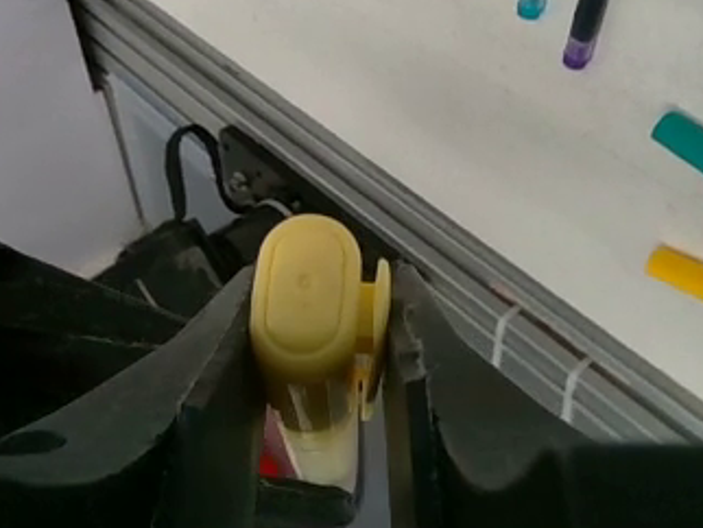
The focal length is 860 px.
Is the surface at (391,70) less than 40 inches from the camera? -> Yes.
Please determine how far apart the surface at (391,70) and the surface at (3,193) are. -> 19.3 inches.
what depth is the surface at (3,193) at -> 30.5 inches.
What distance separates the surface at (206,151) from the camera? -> 25.5 inches.
